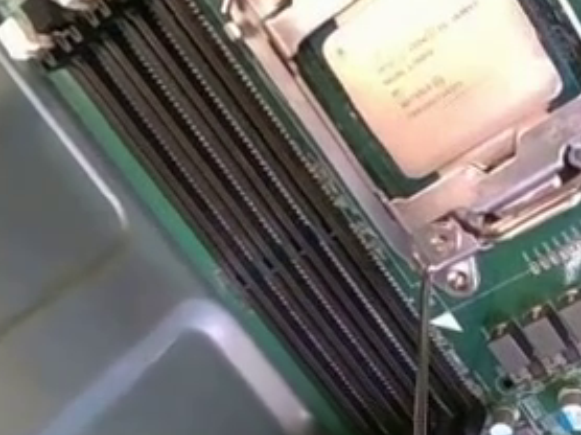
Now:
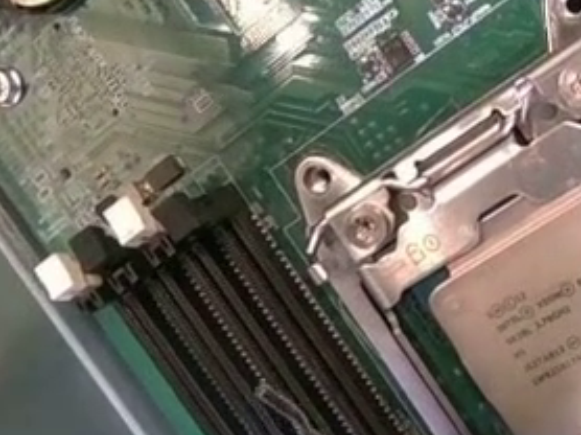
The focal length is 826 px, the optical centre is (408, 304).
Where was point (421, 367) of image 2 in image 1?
[319, 109]
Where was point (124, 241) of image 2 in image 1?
[65, 3]
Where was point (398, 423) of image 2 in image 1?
[309, 165]
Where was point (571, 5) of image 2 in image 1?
out of view
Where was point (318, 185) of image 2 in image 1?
out of view
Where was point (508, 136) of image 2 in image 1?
out of view
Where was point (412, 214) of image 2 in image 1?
out of view
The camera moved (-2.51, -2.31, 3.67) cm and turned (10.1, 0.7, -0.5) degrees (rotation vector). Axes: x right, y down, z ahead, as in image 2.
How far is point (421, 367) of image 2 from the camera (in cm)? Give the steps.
Same point in image 1: (319, 109)
Lens distortion: small
Without the rotation = (319, 109) rotated by (-10.1, -0.7, 0.5) degrees = (312, 257)
Parallax in y = 257 - 367 = -110 px
Pixels from centre = 257 - 304 = -47 px
Depth = (focal length × move down - pixels from centre × move ahead) / parallax = (826 × (-2.31) - (-47) × 3.67) / (-110) = (-1908.06 - (-172.49)) / (-110) = -1735.57 / (-110) = 15.8 cm
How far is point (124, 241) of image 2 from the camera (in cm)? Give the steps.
Same point in image 1: (65, 3)
Lens distortion: small
Without the rotation = (65, 3) rotated by (-10.1, -0.7, 0.5) degrees = (71, 156)
Parallax in y = 156 - 241 = -85 px
Pixels from centre = 156 - 304 = -148 px
Depth = (focal length × move down - pixels from centre × move ahead) / parallax = (826 × (-2.31) - (-148) × 3.67) / (-85) = (-1908.06 - (-543.16)) / (-85) = -1364.9 / (-85) = 16.1 cm
